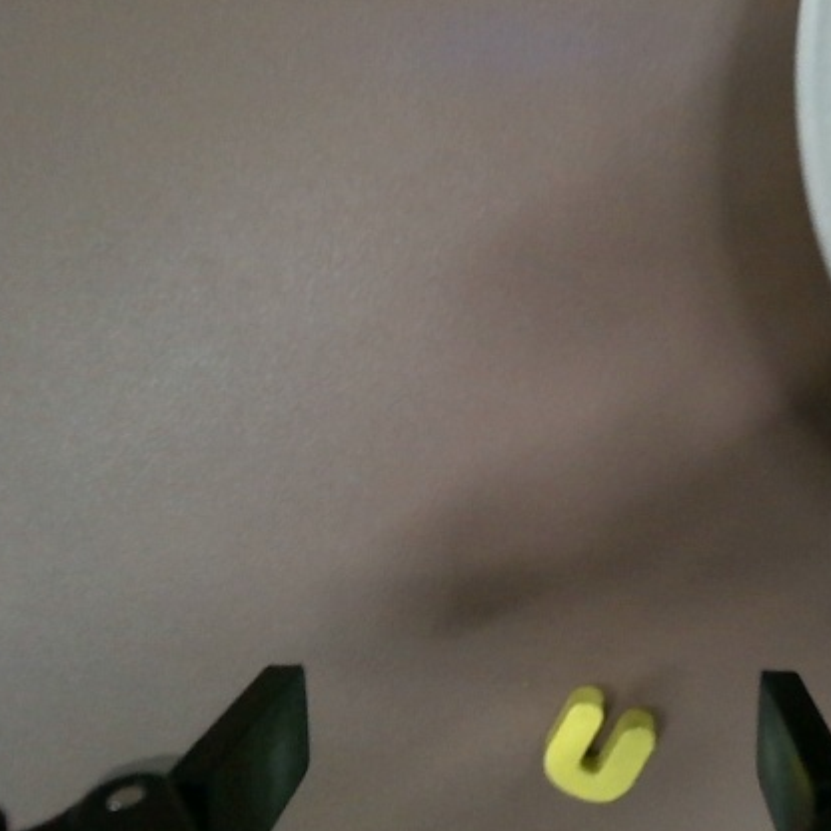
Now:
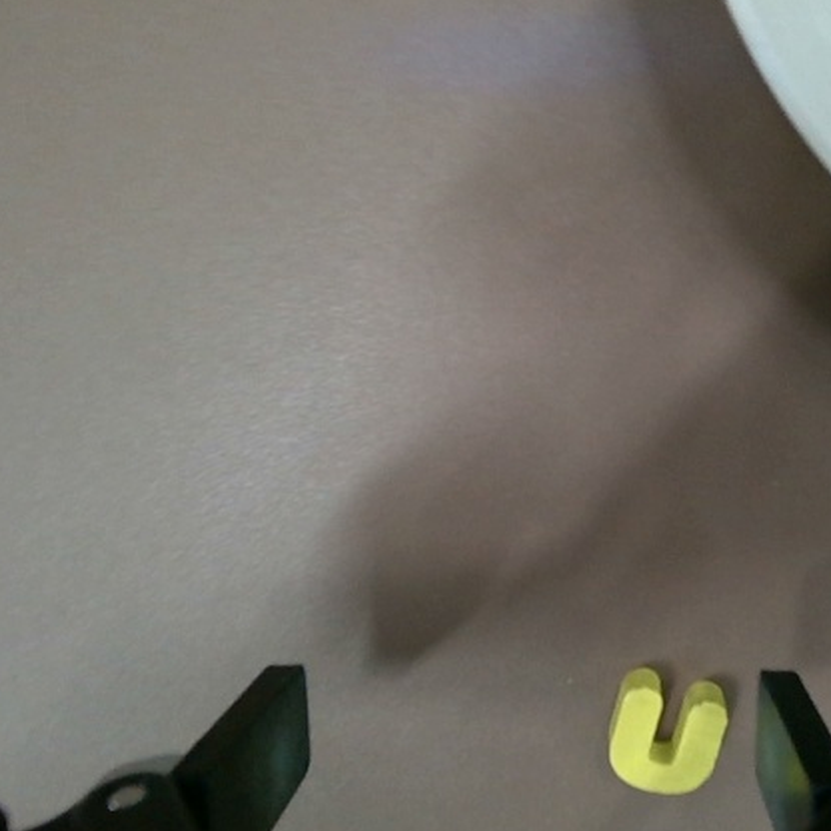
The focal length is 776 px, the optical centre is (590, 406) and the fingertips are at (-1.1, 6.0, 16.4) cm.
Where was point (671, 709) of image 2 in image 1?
[606, 728]
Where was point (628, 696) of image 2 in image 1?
[573, 709]
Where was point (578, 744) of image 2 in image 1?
[520, 747]
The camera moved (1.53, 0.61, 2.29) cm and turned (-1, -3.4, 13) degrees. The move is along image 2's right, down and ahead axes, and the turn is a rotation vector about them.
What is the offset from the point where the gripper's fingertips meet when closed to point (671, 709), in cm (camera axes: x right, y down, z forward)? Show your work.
Match in image 1: (606, 728)
Lens distortion: small
With the camera's turn undone = (606, 728) rotated by (1, 3.4, -13) degrees = (722, 697)
Disparity in x = 722 - 671 = 51 px
Pixels from centre = 722 - 590 = 132 px
Depth = (focal length × move right - pixels from centre × move ahead) / disparity = (776 × 1.53 - 132 × 2.29) / 51 = (1187.28 - 302.28) / 51 = 885 / 51 = 17.4 cm
Right of the camera = (x - centre x) × depth / focal length = (671 - 590) × 17.4 / 776 = 1.8 cm
Down from the camera = (y - centre y) × depth / focal length = (709 - 406) × 17.4 / 776 = 6.8 cm
From the fingertips = (right, down, depth) - fingertips = (1.8, 6.8, 17.4) - (-1.1, 6.0, 16.4) = (2.9, 0.8, 1.0) cm
Would the fingertips close on that exact spot? maybe
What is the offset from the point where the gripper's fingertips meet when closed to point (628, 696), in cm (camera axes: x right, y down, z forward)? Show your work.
Match in image 1: (573, 709)
Lens distortion: small
With the camera's turn undone = (573, 709) rotated by (1, 3.4, -13) degrees = (685, 685)
Disparity in x = 685 - 628 = 57 px
Pixels from centre = 685 - 590 = 95 px
Depth = (focal length × move right - pixels from centre × move ahead) / disparity = (776 × 1.53 - 95 × 2.29) / 57 = (1187.28 - 217.55) / 57 = 969.73 / 57 = 17.0 cm
Right of the camera = (x - centre x) × depth / focal length = (628 - 590) × 17.0 / 776 = 0.8 cm
Down from the camera = (y - centre y) × depth / focal length = (696 - 406) × 17.0 / 776 = 6.4 cm
From the fingertips = (right, down, depth) - fingertips = (0.8, 6.4, 17.0) - (-1.1, 6.0, 16.4) = (1.9, 0.4, 0.6) cm
Would the fingertips close on that exact spot? maybe
